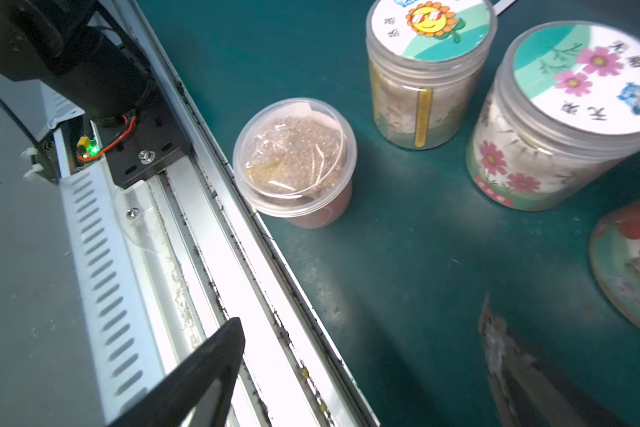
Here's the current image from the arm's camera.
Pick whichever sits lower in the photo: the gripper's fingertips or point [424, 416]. point [424, 416]
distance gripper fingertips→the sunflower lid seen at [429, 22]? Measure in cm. 18.2
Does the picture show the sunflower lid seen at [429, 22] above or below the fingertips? above
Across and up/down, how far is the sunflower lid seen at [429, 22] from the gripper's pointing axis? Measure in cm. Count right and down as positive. (4.6, -10.4)
